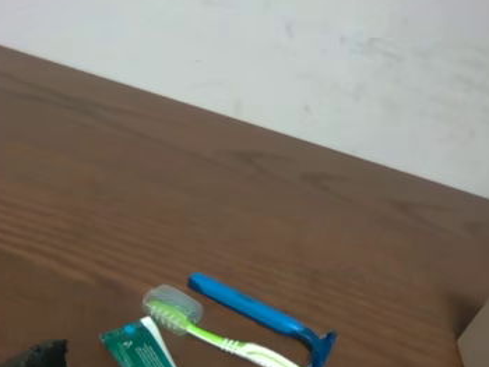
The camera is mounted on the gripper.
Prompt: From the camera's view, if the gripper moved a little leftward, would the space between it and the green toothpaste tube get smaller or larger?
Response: smaller

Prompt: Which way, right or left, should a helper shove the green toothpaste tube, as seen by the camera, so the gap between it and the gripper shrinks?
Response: right

